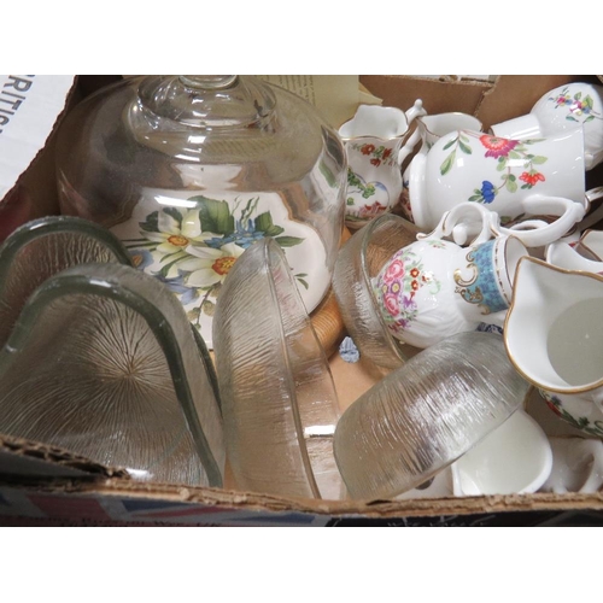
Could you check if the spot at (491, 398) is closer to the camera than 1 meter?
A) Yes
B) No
A

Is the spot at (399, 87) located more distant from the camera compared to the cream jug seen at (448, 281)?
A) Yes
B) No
A

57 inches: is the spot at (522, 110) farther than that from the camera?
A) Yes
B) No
B

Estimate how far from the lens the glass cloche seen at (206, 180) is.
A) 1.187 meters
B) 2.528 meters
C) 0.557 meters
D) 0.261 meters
C

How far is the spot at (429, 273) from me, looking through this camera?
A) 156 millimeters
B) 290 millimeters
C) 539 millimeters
C

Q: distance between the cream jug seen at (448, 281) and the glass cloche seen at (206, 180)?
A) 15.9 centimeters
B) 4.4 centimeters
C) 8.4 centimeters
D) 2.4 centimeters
A

